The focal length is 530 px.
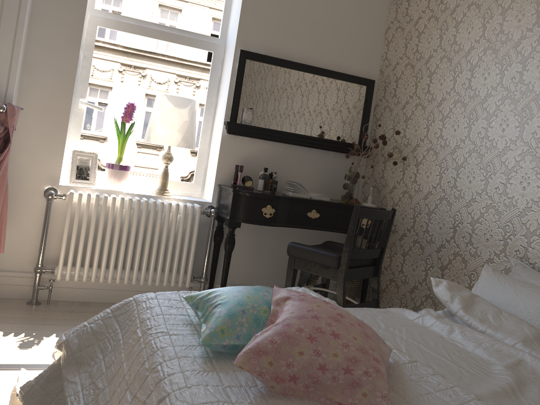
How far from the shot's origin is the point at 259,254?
12.2ft

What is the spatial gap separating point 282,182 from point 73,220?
4.53 feet

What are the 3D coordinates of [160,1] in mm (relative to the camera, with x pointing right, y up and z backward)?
(-750, 1374, -3551)

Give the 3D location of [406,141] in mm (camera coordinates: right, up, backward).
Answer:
(905, 405, -3495)

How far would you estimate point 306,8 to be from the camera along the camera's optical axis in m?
3.63

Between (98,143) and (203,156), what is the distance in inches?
27.9

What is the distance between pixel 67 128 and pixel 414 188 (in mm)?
2174

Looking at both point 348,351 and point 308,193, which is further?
point 308,193

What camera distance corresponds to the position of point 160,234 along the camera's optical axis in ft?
11.2

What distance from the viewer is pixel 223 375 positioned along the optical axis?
4.17 feet

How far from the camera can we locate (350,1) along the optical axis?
3.74 meters

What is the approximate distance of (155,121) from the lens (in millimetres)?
3365

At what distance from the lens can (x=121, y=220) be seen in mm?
3366

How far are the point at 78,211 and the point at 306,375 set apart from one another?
2.27 metres

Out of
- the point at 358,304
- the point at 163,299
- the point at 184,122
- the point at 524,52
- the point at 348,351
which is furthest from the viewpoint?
the point at 184,122

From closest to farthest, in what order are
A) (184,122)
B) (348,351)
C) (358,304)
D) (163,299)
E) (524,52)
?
(348,351), (163,299), (524,52), (358,304), (184,122)

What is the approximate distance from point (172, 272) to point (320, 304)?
7.03ft

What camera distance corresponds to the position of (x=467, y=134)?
2962 mm

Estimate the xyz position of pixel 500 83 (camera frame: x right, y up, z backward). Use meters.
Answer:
(1.22, 0.63, -2.76)

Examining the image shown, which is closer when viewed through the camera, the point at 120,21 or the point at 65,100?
the point at 65,100

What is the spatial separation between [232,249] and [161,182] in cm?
67

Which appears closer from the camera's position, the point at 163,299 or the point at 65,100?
the point at 163,299

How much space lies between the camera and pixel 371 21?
3.82 metres
